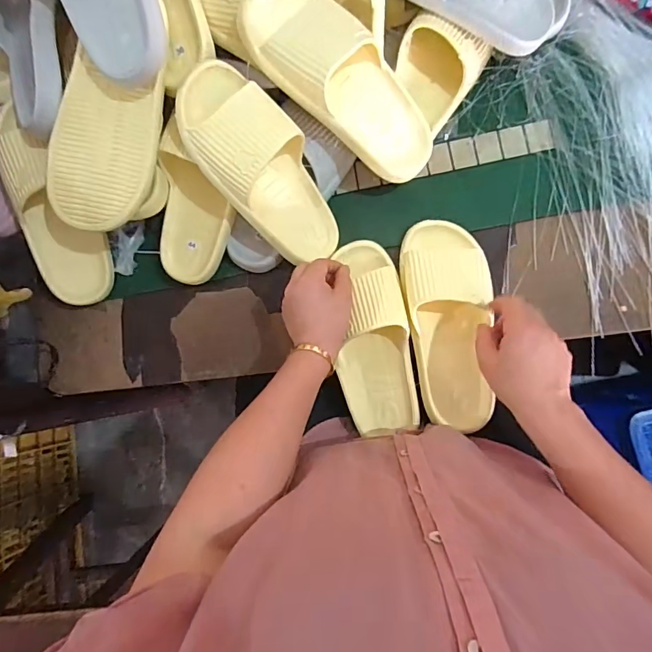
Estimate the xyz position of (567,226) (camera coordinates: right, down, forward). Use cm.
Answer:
(29.1, -12.0, 54.7)

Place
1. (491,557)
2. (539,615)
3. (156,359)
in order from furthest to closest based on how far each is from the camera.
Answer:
(156,359) > (491,557) > (539,615)

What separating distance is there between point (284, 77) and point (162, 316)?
337 mm

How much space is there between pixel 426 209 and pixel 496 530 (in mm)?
394

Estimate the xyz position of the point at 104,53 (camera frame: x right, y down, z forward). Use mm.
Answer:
(-221, -272, 438)

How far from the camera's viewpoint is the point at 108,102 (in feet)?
1.549

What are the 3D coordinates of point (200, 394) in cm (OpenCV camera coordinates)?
(-31.9, 17.3, 113.6)

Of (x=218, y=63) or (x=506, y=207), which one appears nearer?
(x=218, y=63)

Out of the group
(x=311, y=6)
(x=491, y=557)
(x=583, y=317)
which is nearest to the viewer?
(x=491, y=557)

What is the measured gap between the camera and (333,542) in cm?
30.5

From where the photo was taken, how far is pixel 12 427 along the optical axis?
0.559 metres

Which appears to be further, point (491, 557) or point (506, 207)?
point (506, 207)

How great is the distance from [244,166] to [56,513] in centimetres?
99.7

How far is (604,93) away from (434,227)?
26.0 cm

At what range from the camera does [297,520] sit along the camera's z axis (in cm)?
33.8

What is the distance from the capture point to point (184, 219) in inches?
22.17

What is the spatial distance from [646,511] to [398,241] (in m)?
0.370

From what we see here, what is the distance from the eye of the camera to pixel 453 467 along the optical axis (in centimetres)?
40.5

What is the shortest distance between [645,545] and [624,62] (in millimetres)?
532

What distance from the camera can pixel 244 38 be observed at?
0.473 meters

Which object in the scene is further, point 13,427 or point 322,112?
point 13,427

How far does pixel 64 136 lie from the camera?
472 millimetres

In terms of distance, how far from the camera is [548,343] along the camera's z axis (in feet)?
1.387
